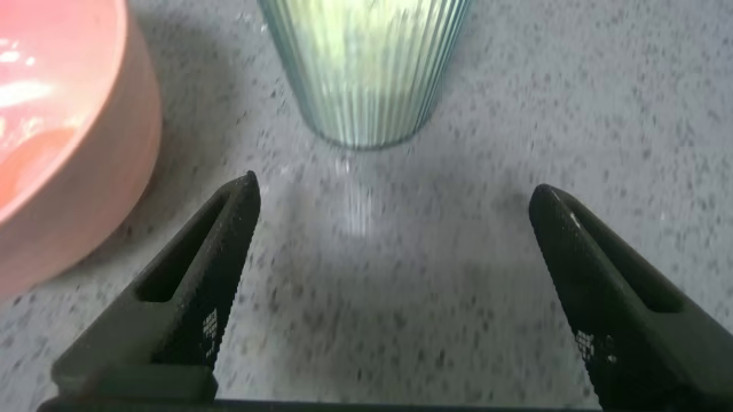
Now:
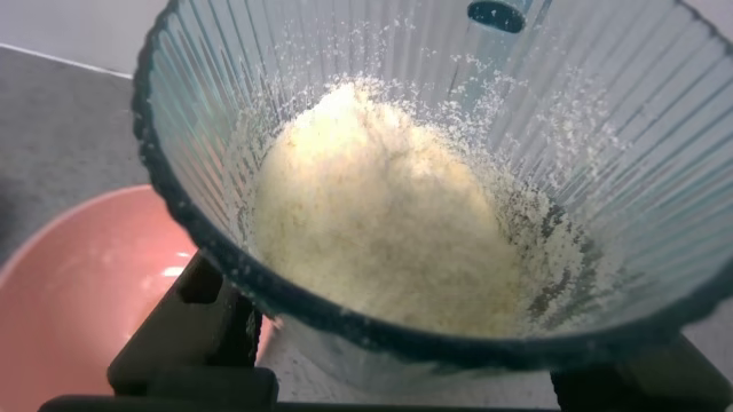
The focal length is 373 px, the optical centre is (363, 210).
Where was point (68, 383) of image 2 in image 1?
out of view
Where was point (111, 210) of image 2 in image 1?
out of view
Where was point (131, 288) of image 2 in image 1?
out of view
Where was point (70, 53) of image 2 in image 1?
out of view
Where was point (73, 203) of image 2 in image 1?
out of view
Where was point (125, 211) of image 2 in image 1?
out of view
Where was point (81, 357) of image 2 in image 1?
out of view
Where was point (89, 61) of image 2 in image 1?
out of view
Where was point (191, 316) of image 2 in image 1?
on the gripper
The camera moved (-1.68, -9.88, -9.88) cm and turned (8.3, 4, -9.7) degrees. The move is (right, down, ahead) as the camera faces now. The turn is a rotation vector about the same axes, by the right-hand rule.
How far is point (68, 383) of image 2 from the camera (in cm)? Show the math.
In image 1: out of view, so can't triangulate
Estimated depth ≈ 20.7 cm
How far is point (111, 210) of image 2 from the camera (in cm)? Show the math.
In image 1: out of view, so can't triangulate
Estimated depth ≈ 22.6 cm
